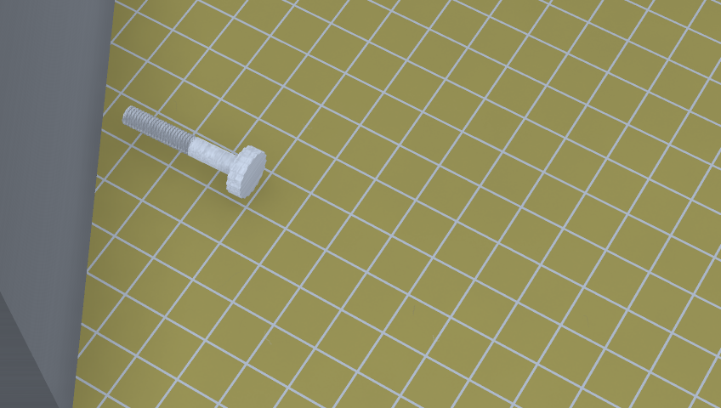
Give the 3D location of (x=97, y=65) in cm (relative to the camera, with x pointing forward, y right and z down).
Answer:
(58.4, -10.0, -5.3)

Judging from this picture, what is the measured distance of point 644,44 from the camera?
1.988ft

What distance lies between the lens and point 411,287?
555mm

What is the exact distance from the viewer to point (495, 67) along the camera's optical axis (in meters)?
0.602

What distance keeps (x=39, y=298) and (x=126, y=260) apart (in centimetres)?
8.0

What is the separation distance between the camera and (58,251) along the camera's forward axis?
0.513 meters

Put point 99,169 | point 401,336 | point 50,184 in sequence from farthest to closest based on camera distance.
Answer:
point 99,169 → point 401,336 → point 50,184

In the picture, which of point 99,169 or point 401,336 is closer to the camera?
point 401,336

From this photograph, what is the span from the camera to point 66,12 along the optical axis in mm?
529

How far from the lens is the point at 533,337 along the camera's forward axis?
1.788ft

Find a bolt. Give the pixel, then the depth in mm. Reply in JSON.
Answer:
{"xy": [203, 151], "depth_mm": 570}

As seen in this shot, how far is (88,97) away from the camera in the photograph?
56.7cm

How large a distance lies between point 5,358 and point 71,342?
58mm

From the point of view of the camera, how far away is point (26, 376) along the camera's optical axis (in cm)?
49.0

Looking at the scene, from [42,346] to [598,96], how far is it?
23.7 centimetres

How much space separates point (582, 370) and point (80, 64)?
0.686 ft

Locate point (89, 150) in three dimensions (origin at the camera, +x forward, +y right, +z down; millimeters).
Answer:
(568, -100, -20)

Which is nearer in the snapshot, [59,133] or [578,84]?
[59,133]
